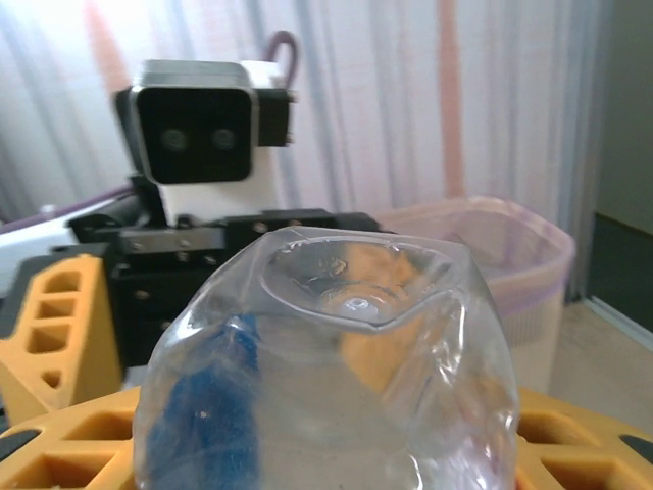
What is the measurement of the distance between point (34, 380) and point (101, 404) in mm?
53

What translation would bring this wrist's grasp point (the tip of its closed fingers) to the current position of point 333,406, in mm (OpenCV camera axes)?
(1, -9, -33)

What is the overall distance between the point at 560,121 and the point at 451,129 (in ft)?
0.691

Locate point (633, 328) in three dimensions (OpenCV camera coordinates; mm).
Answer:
(565, 156, 728)

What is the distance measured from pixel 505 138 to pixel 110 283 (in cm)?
73.7

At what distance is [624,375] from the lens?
63.6 centimetres

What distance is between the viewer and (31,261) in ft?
0.462

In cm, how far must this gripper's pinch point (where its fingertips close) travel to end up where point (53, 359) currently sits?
8.0

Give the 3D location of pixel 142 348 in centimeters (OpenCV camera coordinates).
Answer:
(-8.2, 4.8, 17.9)

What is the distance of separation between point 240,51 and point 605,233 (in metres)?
2.594

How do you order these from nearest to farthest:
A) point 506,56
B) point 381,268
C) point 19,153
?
point 381,268 → point 19,153 → point 506,56

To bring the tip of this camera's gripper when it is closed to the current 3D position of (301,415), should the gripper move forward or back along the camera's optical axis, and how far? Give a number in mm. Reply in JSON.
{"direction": "back", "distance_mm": 34}

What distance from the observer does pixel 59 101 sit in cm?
60.0

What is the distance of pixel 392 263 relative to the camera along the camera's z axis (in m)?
0.088

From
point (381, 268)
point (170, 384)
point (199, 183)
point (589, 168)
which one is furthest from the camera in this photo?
point (589, 168)

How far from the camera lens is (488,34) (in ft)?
2.163

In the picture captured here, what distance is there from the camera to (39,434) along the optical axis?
63mm

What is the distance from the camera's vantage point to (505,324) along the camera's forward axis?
430mm

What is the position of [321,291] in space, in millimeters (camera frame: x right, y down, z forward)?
(0, 11, 91)

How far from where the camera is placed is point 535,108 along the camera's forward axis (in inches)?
28.23

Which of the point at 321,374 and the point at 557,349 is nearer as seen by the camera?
the point at 321,374

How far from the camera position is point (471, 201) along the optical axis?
2.015ft

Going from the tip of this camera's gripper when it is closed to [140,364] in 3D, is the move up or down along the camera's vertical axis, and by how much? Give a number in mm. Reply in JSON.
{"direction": "down", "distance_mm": 21}

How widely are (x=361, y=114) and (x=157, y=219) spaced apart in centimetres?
49.0

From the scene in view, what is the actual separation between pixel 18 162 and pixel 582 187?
3.211 ft

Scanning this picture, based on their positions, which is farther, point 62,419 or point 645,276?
point 645,276

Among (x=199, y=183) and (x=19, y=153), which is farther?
(x=19, y=153)
